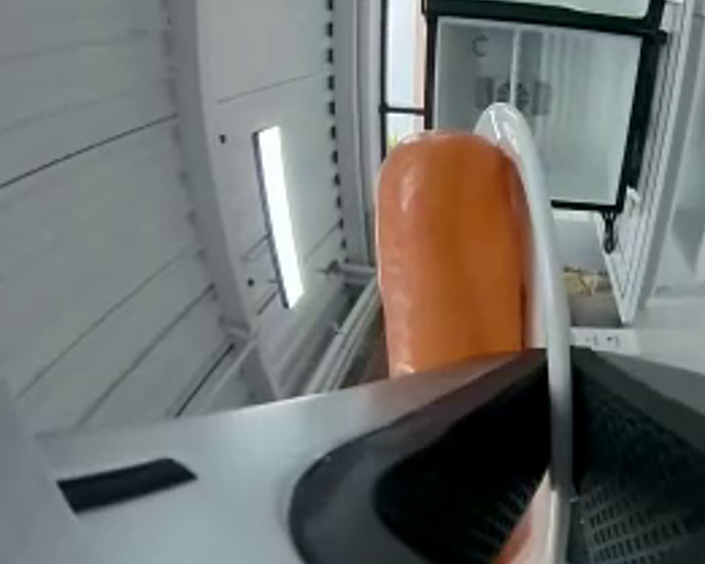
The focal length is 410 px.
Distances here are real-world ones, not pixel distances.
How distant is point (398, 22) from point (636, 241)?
3592 mm

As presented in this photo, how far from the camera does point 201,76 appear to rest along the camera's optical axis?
6.775 feet

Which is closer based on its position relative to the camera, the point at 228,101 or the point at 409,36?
the point at 228,101

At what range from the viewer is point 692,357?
5.930 ft

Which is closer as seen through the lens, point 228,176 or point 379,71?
point 228,176

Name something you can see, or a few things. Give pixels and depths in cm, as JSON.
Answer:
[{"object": "orange food", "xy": [449, 246], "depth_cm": 12.6}]

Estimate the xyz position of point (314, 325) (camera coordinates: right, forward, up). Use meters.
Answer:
(-0.342, 4.071, -0.387)

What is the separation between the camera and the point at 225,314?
9.713 ft

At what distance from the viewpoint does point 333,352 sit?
3.758m

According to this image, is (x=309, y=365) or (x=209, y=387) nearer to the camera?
(x=209, y=387)

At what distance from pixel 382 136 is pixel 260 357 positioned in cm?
241.6

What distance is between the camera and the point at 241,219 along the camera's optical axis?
2990mm

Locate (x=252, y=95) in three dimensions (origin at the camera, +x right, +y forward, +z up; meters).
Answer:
(-0.752, 2.797, 1.197)

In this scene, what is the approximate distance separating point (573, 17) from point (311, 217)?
136.66 inches

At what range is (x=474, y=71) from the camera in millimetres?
902

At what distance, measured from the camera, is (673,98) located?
51.6 cm

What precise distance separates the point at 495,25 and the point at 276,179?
2.073m

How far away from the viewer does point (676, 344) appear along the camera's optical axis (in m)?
2.036
